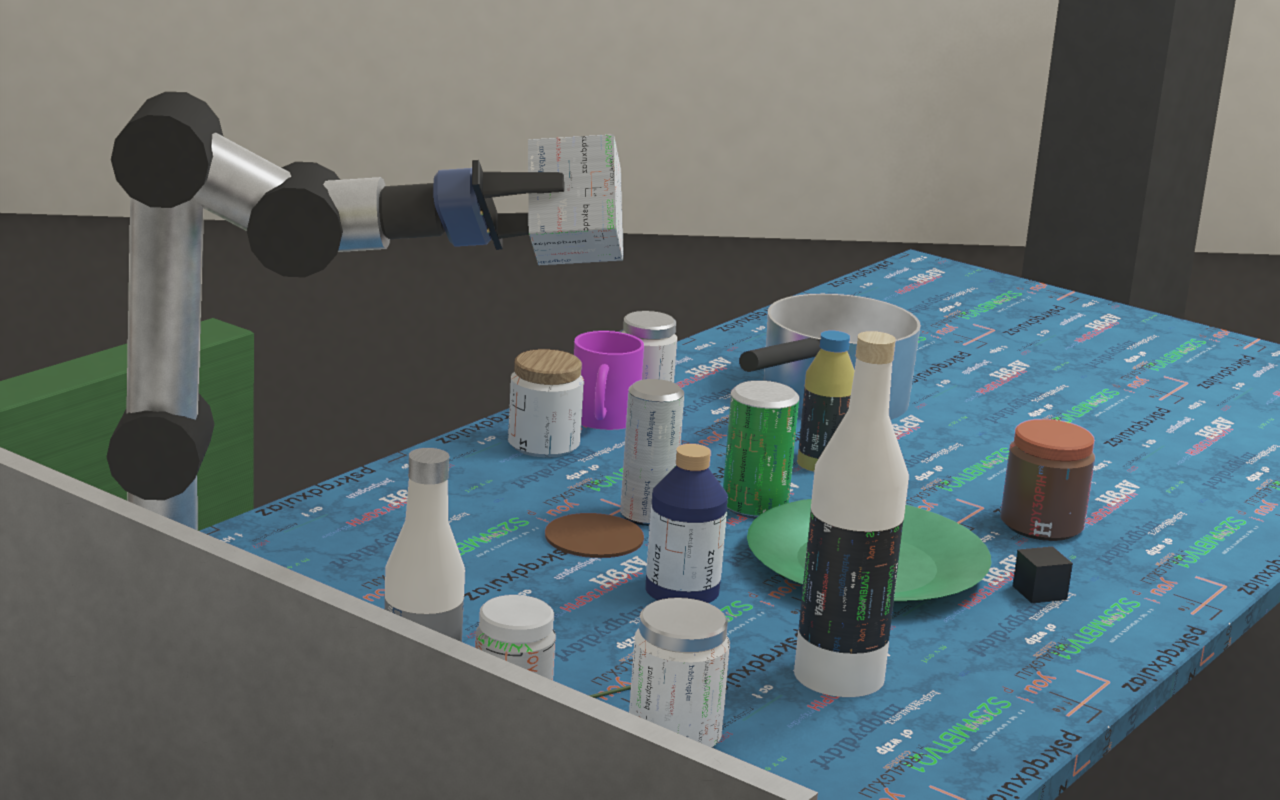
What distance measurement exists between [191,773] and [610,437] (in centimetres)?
73.7

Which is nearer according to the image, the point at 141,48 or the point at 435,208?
the point at 435,208

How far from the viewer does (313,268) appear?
1768 mm

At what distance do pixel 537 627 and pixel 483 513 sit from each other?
0.47 metres

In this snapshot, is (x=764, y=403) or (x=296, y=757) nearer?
(x=296, y=757)

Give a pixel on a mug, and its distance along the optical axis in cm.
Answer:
[607,376], 229.3 cm

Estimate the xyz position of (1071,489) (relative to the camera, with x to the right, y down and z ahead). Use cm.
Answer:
(41.6, 8.6, 209.5)

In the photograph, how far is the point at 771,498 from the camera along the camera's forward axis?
211.2cm

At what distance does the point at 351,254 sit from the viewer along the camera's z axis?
5.38 meters

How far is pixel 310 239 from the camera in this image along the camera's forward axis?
175.9cm

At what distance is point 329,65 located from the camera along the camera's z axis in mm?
5468

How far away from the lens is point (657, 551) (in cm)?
192.4

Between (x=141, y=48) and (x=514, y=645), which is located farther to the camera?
(x=141, y=48)

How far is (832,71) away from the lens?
5614 mm

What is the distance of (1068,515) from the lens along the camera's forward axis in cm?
210.5

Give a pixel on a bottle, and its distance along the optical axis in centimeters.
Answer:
[825, 397], 221.2 centimeters

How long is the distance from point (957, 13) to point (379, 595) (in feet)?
13.13

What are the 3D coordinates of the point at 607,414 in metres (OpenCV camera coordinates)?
(-0.035, 0.015, 2.308)

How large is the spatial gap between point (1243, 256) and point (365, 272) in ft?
7.84
